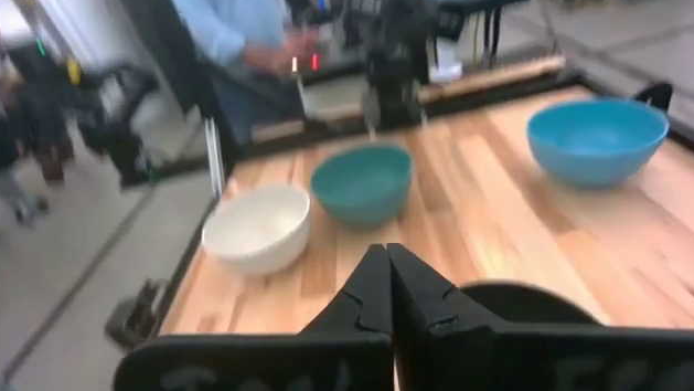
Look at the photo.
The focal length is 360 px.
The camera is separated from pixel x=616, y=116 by 48.6 centimetres.
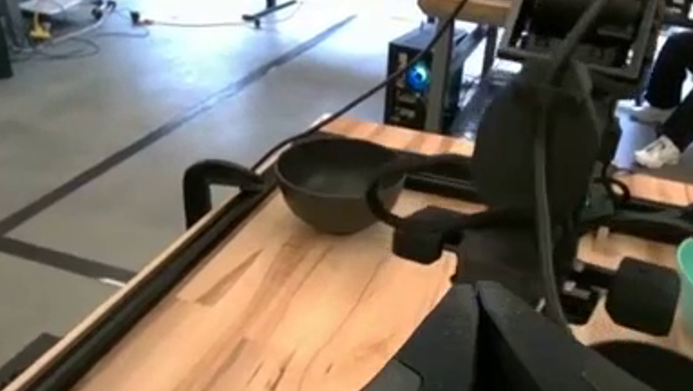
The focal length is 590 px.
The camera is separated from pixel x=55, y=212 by 229.7 centimetres.
